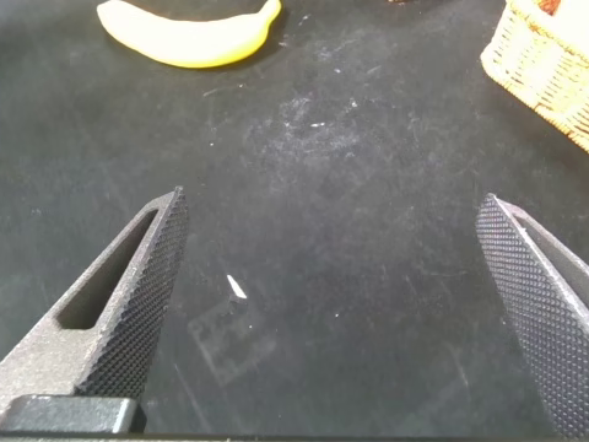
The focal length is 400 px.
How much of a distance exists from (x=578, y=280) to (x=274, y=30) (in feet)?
1.19

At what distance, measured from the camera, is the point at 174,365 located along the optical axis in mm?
273

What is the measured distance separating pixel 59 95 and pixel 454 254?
1.269 feet

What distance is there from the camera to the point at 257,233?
0.992 ft

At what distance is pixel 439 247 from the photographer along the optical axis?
0.28 m

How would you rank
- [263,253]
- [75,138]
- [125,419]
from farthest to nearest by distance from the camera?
[75,138] → [263,253] → [125,419]

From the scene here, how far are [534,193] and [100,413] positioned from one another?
30.3 cm

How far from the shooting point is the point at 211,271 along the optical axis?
29.6 centimetres

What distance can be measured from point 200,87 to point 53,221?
17.2 cm

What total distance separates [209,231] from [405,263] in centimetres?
14.8

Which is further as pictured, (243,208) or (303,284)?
(243,208)

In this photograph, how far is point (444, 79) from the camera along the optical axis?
332mm

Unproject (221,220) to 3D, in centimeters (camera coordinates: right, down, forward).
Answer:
(-5.6, 0.0, 31.2)

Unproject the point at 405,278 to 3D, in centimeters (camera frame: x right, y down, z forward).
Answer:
(7.7, 3.9, 27.2)

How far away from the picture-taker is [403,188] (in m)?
0.30

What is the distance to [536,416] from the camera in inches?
9.01

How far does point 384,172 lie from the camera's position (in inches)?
12.07

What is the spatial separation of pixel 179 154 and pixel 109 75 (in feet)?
0.42

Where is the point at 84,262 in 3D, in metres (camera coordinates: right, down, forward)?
(-0.165, 0.032, 0.315)

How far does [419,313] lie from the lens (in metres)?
0.26

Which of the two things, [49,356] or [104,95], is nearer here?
[49,356]

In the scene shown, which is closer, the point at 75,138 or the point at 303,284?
the point at 303,284

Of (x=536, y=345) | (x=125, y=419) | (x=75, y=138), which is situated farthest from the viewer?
(x=75, y=138)
